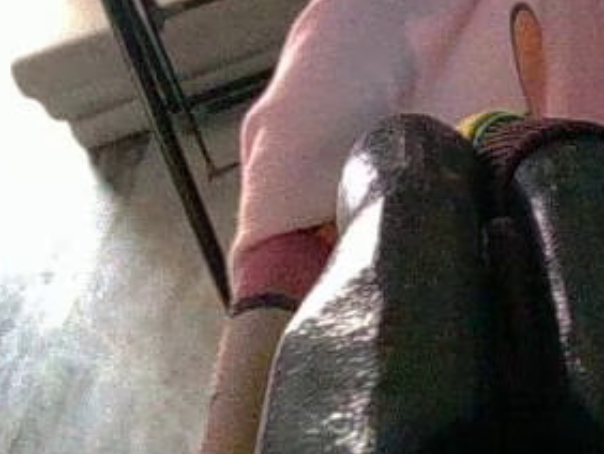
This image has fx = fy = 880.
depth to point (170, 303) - 1147mm
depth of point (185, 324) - 1112mm
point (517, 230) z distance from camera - 75mm
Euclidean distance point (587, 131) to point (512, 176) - 9mm
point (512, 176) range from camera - 80mm
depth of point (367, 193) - 77mm
